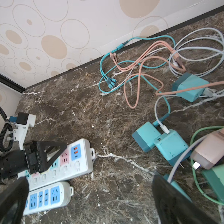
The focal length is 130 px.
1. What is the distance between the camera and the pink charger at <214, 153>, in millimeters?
Roughly 205 millimeters.
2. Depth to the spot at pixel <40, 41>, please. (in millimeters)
Roughly 448 millimeters.
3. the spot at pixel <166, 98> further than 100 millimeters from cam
Yes.
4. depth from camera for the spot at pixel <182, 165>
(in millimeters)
Roughly 253 millimeters.
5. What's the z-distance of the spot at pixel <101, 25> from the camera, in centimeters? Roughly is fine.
Roughly 40 centimeters.
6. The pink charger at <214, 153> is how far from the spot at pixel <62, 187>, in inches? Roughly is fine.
Roughly 12 inches.
